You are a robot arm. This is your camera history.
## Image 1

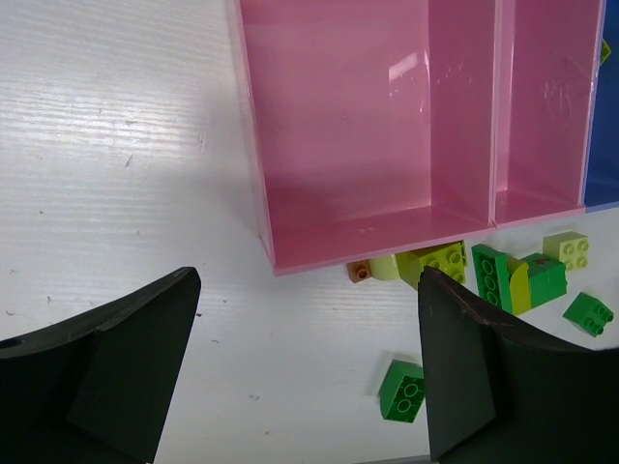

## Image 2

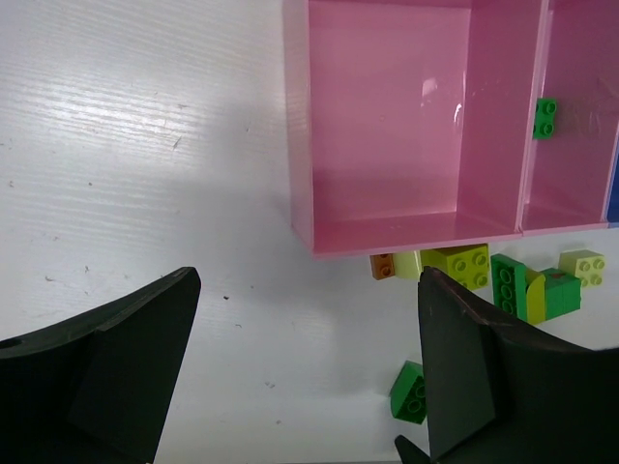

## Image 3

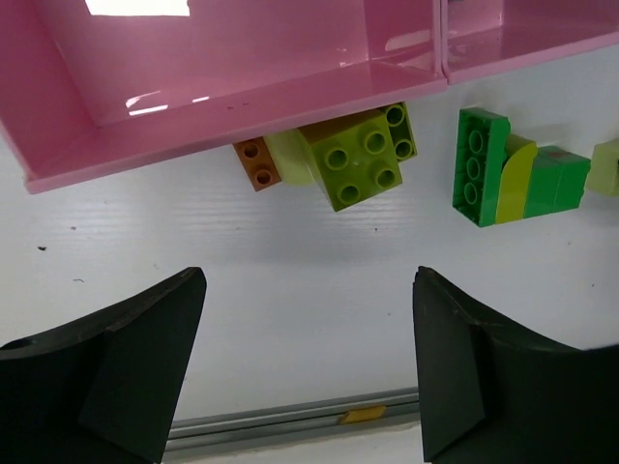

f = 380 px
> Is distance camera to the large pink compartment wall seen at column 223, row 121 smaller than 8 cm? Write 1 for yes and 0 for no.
0
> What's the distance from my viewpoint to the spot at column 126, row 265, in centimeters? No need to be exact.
22 cm
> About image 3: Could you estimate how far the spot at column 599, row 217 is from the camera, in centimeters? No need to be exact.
28 cm
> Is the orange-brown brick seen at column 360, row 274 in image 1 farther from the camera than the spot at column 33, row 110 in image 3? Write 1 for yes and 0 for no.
1
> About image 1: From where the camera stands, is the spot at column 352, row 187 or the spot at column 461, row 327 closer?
The spot at column 461, row 327
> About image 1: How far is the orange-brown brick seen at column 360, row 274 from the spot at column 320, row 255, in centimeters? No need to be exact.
9 cm
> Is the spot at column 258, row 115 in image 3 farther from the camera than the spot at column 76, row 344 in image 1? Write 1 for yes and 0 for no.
1
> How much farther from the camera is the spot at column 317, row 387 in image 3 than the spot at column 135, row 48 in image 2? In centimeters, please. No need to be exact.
6 cm
